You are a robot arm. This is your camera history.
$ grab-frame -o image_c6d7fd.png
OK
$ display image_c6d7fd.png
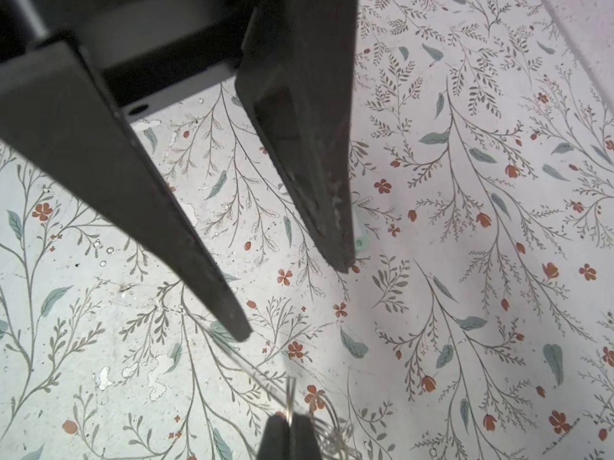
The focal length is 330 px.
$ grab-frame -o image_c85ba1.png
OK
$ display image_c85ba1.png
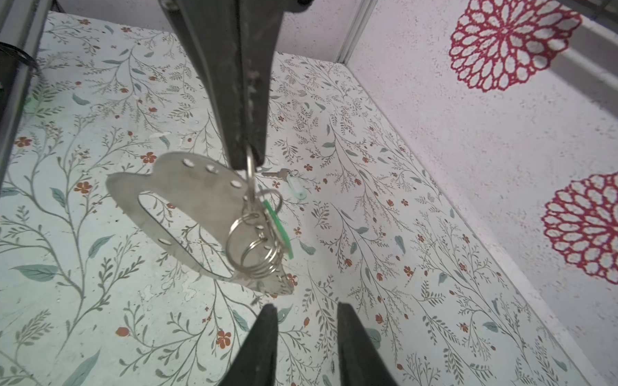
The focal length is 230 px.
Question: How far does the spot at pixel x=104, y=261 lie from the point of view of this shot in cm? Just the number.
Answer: 24.2

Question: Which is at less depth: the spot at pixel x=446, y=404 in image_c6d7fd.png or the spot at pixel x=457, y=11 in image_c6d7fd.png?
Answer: spot at pixel x=446, y=404 in image_c6d7fd.png

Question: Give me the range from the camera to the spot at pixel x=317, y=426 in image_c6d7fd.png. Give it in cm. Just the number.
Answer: 24.4

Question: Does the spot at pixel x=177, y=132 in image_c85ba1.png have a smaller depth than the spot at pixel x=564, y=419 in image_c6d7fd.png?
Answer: Nope

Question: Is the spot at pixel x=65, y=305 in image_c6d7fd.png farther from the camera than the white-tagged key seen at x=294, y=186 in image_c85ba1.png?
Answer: Nope

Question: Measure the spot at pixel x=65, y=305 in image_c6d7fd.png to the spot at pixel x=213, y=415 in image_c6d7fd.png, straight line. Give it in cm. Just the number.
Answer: 14.1

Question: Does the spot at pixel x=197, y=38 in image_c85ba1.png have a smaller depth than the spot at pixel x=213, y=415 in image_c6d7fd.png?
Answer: Yep

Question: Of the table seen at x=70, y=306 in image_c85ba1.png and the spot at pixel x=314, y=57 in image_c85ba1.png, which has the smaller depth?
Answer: table seen at x=70, y=306 in image_c85ba1.png

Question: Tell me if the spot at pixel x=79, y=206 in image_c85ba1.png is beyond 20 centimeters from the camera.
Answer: Yep

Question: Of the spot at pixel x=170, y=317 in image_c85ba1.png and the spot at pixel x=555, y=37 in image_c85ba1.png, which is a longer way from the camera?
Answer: spot at pixel x=555, y=37 in image_c85ba1.png

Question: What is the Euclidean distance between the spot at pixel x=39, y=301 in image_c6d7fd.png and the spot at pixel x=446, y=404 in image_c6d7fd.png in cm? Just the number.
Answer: 33.0

